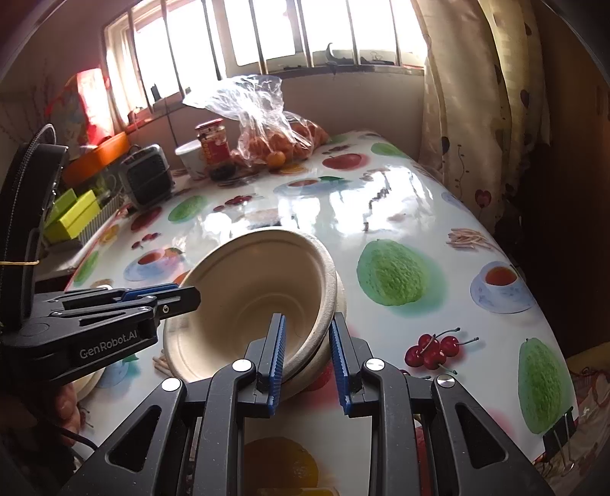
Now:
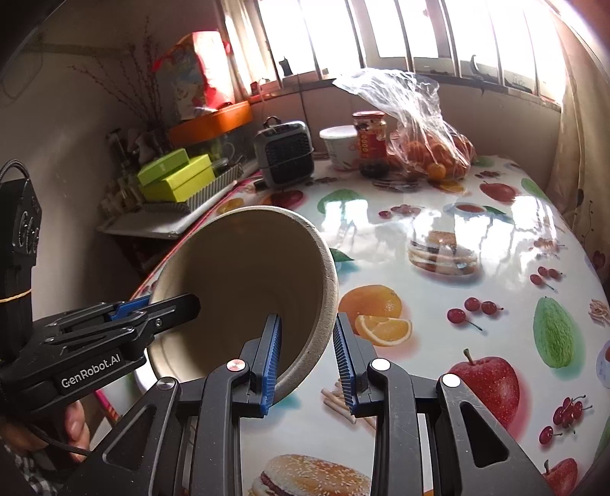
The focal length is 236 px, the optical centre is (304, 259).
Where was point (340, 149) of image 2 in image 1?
[192, 161]
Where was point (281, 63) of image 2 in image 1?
[151, 89]
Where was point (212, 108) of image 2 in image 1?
[93, 145]
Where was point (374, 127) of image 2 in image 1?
[213, 134]
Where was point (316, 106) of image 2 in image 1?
[181, 124]
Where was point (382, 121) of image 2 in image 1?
[220, 127]
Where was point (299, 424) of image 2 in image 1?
[141, 387]
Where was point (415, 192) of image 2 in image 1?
[253, 182]
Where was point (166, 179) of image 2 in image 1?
[60, 220]
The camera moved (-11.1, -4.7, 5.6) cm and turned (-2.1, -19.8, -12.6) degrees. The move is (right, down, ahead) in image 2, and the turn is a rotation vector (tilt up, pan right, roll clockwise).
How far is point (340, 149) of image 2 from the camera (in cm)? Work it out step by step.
Same point in image 1: (192, 161)
Lens distortion: too large to triangulate
Estimated depth ≈ 46.6 cm
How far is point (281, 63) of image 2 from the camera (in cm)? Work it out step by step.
Same point in image 1: (151, 89)
Lens distortion: too large to triangulate
Estimated depth ≈ 57.0 cm
